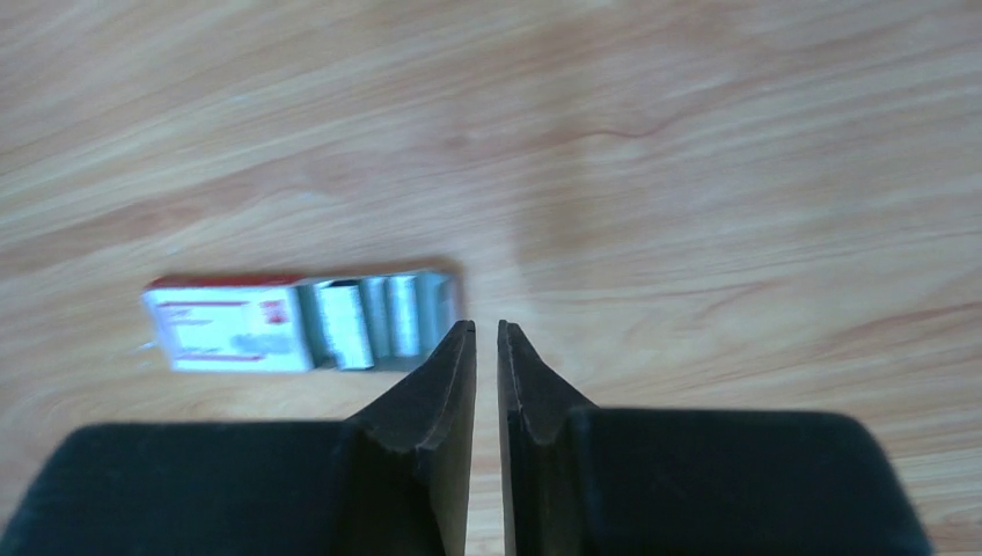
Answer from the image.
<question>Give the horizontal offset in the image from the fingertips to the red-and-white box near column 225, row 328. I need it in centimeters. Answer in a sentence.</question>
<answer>Measured left/right from the fingertips, the red-and-white box near column 225, row 328 sits 10.2 cm left.</answer>
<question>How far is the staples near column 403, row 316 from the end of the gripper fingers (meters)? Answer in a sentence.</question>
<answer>The straight-line distance between the gripper tips and the staples near column 403, row 316 is 0.053 m.</answer>
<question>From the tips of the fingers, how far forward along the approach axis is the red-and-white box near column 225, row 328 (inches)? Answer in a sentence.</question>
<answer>Along where the gripper points, the separation between its tips and the red-and-white box near column 225, row 328 is 1.2 in.</answer>
